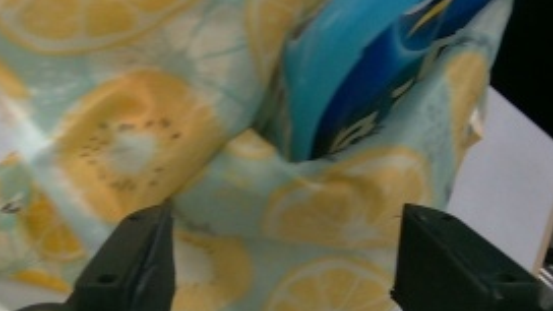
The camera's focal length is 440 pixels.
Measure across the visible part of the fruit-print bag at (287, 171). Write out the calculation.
Actual span ≈ 12.0 cm
Edges: (8, 126), (446, 197)
Span in the image = √((446 − 8)² + (197 − 126)²) = 444 px
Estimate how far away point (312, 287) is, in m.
0.154
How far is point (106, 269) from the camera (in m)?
0.073
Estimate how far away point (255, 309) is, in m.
0.164
